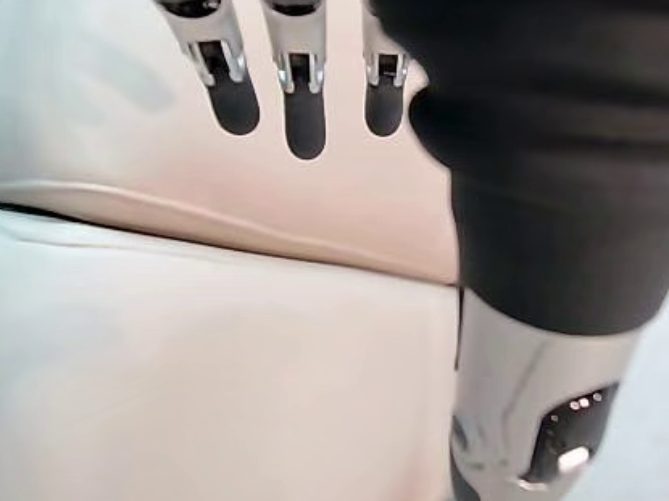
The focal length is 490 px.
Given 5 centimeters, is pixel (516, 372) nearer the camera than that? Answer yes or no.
no
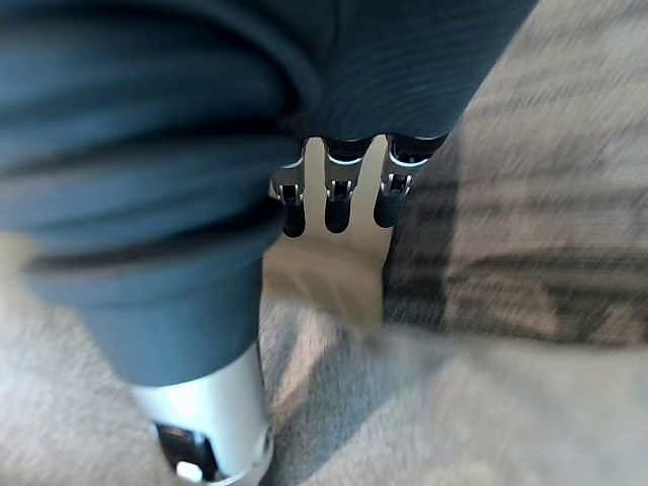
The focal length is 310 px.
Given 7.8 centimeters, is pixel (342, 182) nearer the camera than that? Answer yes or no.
no
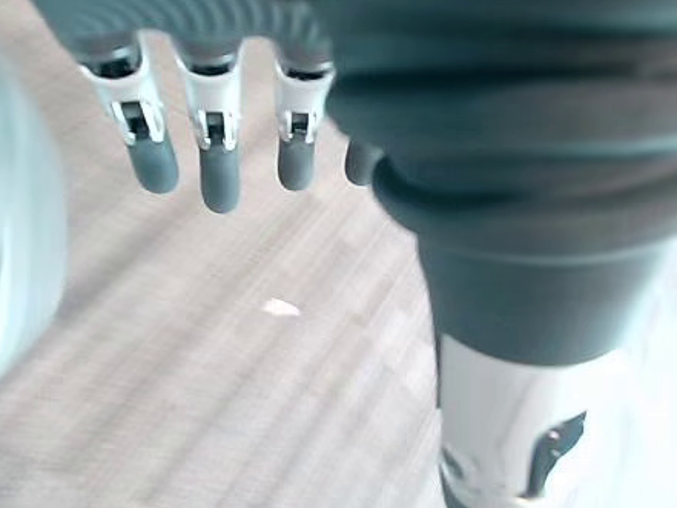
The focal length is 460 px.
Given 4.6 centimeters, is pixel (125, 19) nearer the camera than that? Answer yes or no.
no
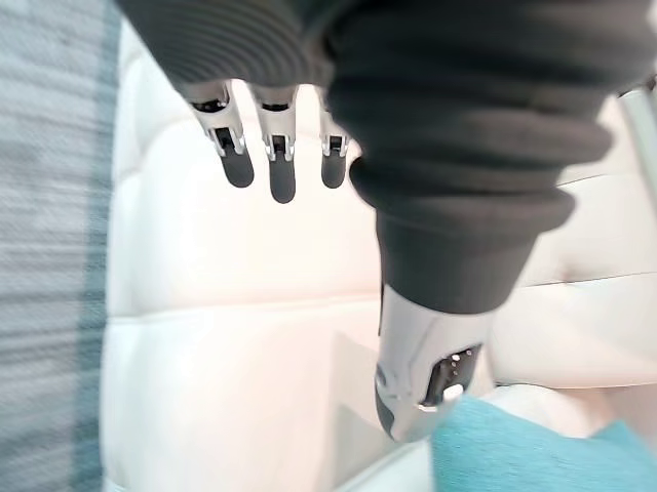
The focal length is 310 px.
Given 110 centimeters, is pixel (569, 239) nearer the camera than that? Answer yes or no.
yes
